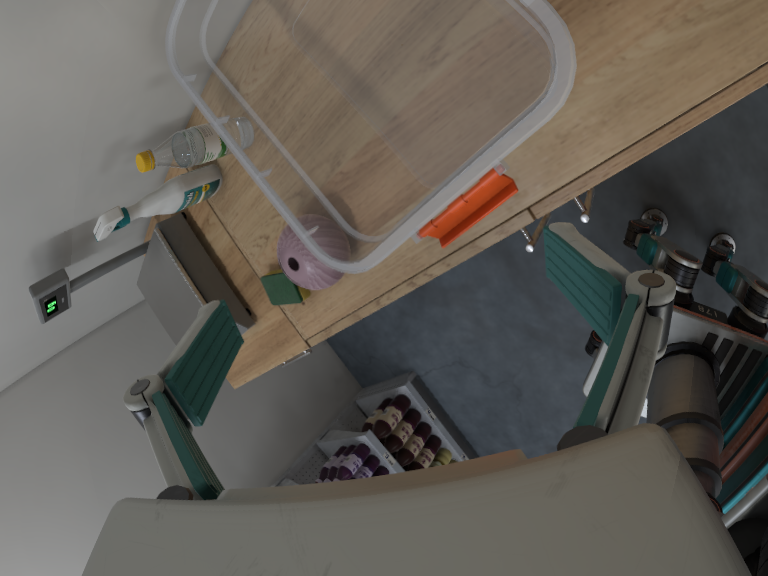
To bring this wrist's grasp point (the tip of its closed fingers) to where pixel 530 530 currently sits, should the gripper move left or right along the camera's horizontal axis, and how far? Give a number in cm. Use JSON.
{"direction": "right", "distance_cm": 1.7}

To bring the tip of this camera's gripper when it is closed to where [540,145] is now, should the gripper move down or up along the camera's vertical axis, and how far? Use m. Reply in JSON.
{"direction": "up", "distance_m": 0.166}

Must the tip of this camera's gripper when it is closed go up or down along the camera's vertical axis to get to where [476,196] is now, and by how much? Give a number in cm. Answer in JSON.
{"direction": "up", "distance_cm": 7.2}

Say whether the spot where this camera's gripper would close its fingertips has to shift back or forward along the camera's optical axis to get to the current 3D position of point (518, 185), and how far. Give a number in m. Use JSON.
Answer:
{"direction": "forward", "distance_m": 0.287}

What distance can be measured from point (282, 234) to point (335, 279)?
0.11 metres

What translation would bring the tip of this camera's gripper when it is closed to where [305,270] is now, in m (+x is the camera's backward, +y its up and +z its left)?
(-0.411, 0.025, 0.117)

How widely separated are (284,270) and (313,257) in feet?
0.25

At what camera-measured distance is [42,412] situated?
1128 mm

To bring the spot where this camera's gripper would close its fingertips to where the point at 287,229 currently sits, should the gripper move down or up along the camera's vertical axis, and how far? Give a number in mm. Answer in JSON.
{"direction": "up", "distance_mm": 88}

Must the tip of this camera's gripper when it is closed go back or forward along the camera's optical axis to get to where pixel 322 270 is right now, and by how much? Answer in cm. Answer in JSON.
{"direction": "forward", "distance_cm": 41.1}

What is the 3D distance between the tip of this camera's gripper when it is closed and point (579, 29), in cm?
38.6

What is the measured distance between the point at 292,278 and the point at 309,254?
6.5cm

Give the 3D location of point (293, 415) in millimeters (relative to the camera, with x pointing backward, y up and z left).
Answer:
(-1899, -641, 455)

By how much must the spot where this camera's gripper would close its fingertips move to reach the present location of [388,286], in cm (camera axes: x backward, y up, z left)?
(-47.2, 0.2, -0.7)

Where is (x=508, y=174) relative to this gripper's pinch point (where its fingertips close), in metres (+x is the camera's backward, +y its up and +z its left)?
(-0.287, 0.138, -0.153)

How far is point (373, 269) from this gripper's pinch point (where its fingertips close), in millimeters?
473

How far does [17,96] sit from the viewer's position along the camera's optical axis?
331 millimetres

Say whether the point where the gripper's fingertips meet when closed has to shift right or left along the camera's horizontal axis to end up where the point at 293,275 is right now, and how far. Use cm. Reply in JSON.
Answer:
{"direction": "left", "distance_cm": 13.9}

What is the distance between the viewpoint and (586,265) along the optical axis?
0.12 meters

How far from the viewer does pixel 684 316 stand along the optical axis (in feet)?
2.15
